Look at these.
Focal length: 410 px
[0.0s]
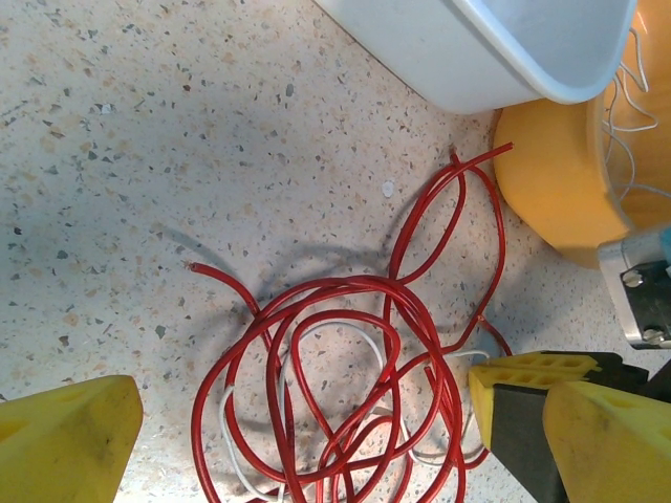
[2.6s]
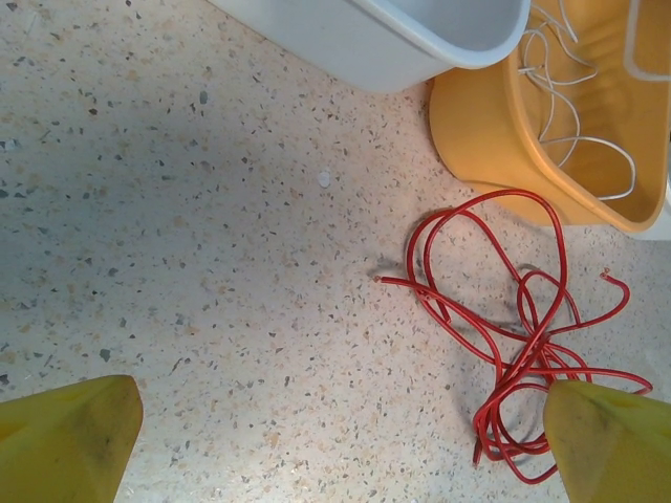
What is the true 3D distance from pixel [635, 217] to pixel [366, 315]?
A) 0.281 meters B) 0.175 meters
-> B
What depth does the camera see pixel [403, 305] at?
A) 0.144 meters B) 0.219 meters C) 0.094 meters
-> B
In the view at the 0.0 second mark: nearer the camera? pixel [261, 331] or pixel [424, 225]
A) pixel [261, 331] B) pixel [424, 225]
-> A
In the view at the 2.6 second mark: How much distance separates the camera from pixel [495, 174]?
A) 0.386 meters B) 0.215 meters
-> B
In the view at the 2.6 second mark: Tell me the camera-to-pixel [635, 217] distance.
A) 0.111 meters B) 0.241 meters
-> B
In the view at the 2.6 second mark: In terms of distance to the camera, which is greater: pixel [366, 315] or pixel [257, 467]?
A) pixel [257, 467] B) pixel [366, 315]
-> B
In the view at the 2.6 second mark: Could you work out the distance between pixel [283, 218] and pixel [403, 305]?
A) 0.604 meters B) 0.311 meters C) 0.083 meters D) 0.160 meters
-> C
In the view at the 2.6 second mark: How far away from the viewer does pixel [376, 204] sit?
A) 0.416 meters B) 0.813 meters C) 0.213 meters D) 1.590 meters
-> C
